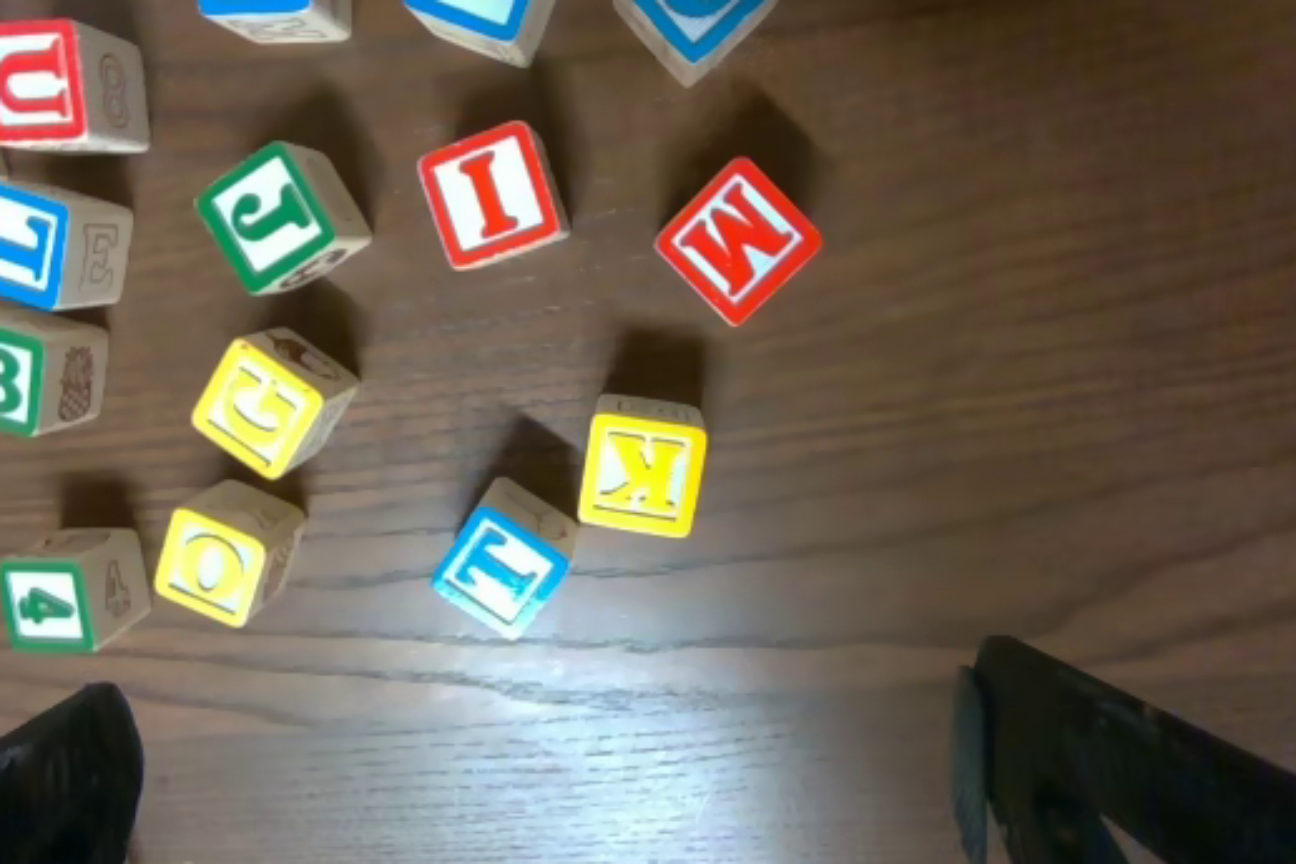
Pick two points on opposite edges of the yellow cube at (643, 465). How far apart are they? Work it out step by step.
Actual span ~ 3.0 cm
Endpoints: (588, 456), (702, 475)
Span in the image = sqrt((702 - 588)**2 + (475 - 456)**2) = 116 px
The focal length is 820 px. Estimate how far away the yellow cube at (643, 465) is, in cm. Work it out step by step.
Depth = focal length * actual span / span in the image = 820 * 3.0 / 116 = 21.2 cm
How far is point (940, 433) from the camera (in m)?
0.230
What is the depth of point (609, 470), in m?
0.215
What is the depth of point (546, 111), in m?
0.226
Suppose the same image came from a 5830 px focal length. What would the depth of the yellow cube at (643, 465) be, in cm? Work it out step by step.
Depth = focal length * actual span / span in the image = 5830 * 3.0 / 116 = 150.8 cm
